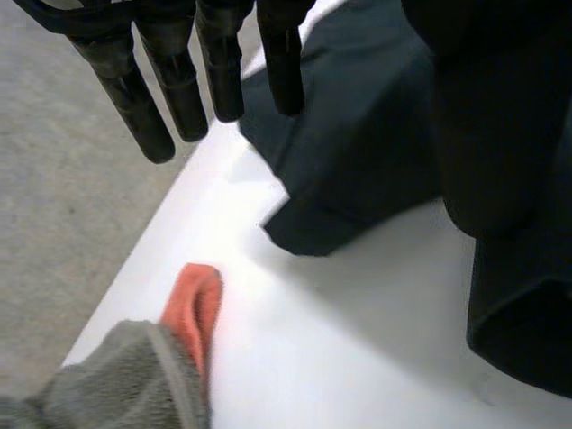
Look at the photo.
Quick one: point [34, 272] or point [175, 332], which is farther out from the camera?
Point [34, 272].
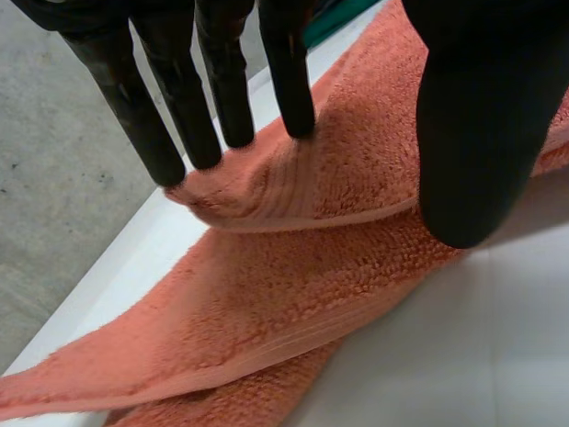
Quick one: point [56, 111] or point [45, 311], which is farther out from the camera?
Point [56, 111].
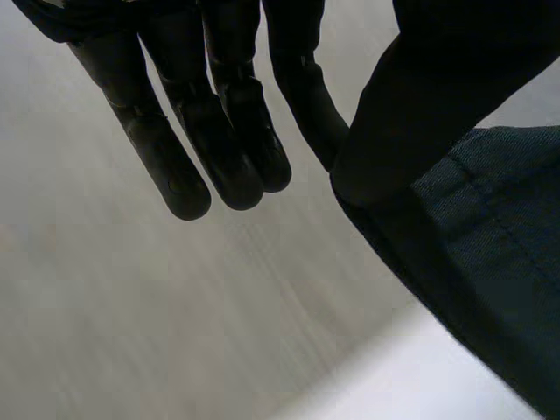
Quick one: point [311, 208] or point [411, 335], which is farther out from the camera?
Point [311, 208].
